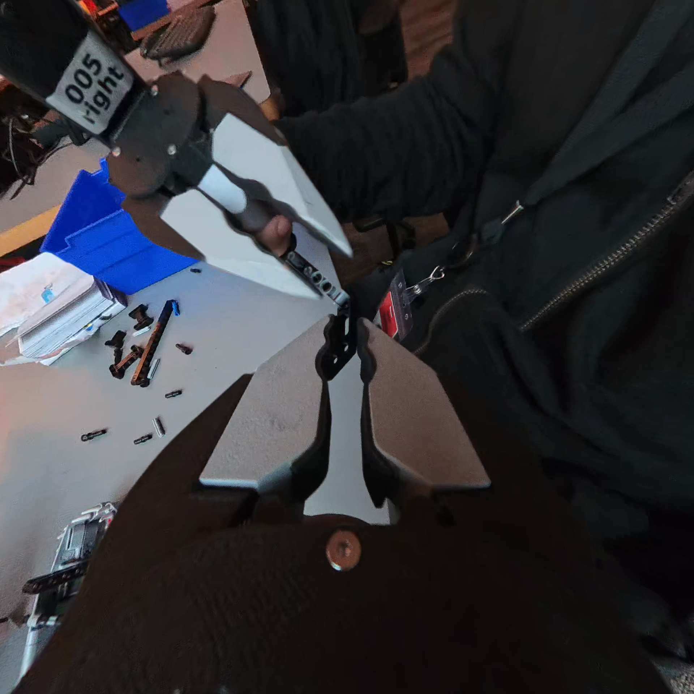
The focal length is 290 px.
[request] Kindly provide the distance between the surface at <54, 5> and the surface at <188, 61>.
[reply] 94.4 cm.
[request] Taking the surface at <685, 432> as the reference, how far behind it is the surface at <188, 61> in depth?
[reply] 62.7 cm.
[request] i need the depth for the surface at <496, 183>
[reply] 24.8 cm.
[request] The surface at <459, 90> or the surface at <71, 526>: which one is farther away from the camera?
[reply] The surface at <459, 90>.
